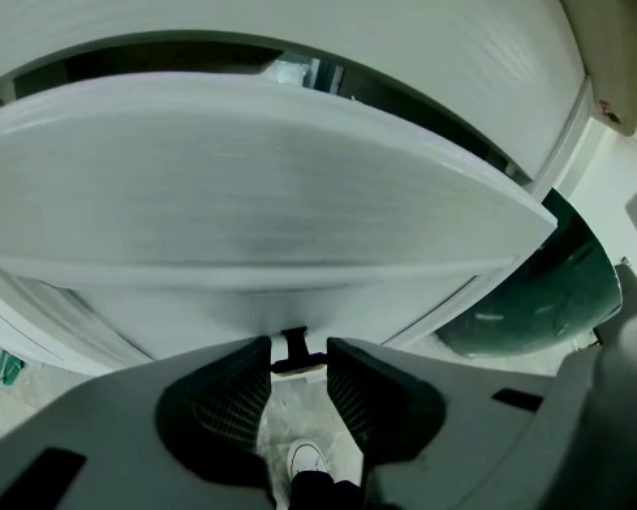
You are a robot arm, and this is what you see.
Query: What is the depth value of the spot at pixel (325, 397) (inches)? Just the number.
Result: 18.9
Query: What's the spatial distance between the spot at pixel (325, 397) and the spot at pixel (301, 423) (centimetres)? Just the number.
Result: 9.3
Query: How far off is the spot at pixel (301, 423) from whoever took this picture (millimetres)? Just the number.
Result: 430
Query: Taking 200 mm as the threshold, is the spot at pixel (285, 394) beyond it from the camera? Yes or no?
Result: Yes.
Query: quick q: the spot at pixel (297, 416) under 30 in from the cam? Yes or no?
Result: Yes.
